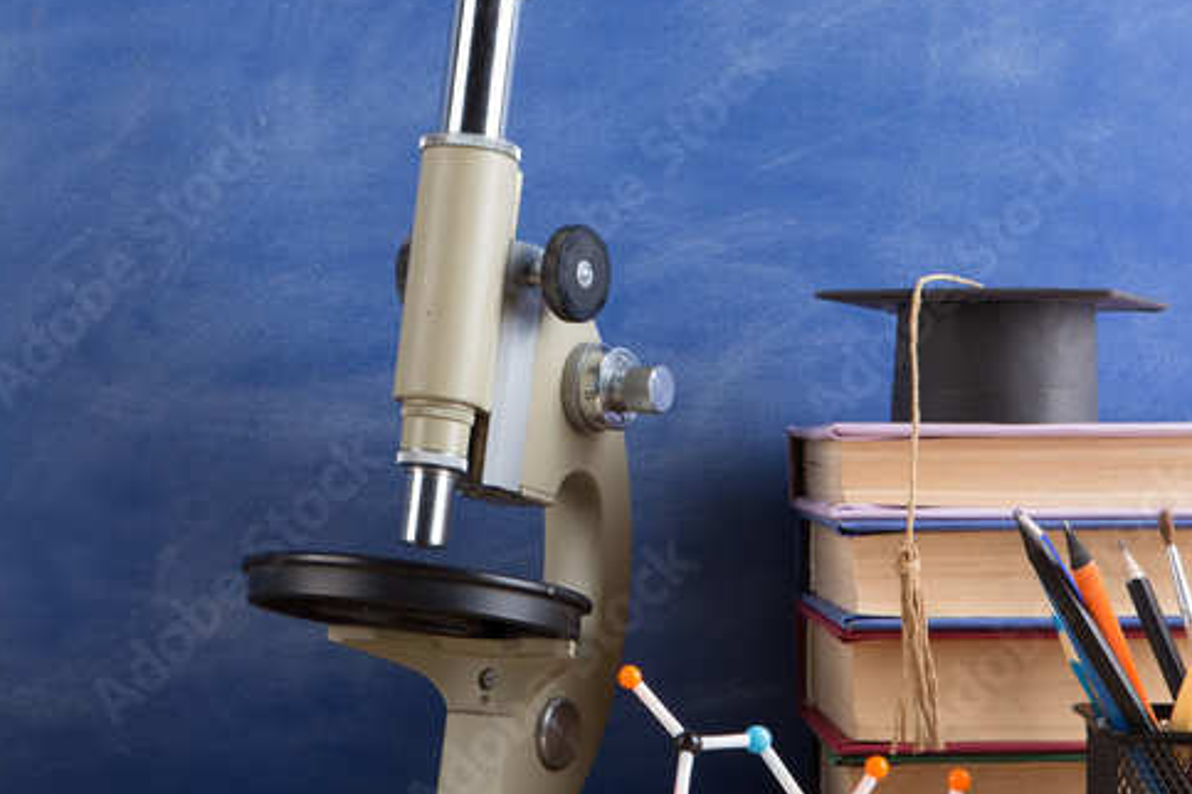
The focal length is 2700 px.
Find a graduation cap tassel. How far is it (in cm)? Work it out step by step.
Position in the image: (909, 560)
Edge pixels: (914, 748), (929, 274)
Apparent size = √((929 − 914)² + (748 − 274)²) = 474 px
Physical size ≈ 15.0 cm
Depth = focal length × physical size ÷ apparent size = 2700 × 15.0 ÷ 474 = 85.4 cm
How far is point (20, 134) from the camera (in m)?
1.021
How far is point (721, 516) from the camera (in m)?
1.004
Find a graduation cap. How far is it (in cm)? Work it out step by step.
Position in the image: (1000, 351)
Edge pixels: (813, 294), (1158, 309)
Apparent size = √((1158 − 813)² + (309 − 294)²) = 345 px
Physical size ≈ 11.5 cm
Depth = focal length × physical size ÷ apparent size = 2700 × 11.5 ÷ 345 = 90.0 cm
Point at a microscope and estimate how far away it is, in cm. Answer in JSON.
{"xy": [462, 625], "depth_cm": 85.0}
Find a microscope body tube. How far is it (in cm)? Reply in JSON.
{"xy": [457, 255], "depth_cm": 86.8}
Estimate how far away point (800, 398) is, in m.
1.005
